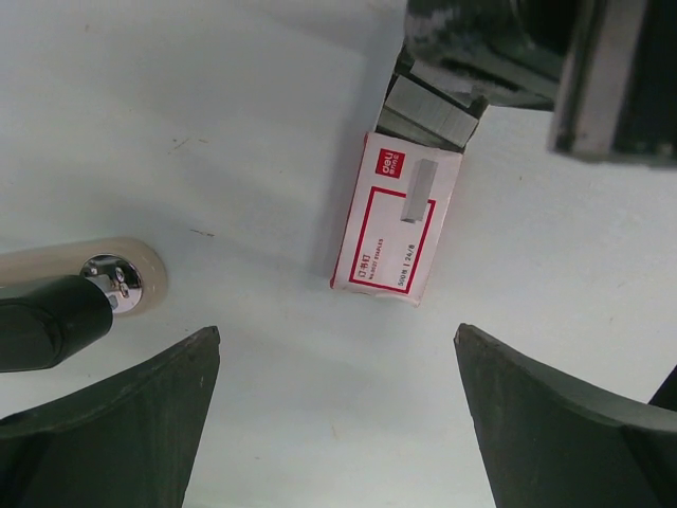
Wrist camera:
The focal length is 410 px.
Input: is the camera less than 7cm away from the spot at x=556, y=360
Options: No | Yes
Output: No
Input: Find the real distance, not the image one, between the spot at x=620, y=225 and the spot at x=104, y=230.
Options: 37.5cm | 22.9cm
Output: 22.9cm
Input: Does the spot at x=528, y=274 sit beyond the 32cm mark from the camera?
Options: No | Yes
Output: No
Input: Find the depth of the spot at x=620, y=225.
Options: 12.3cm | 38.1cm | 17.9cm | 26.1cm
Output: 17.9cm
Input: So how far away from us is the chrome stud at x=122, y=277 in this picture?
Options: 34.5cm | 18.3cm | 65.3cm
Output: 18.3cm
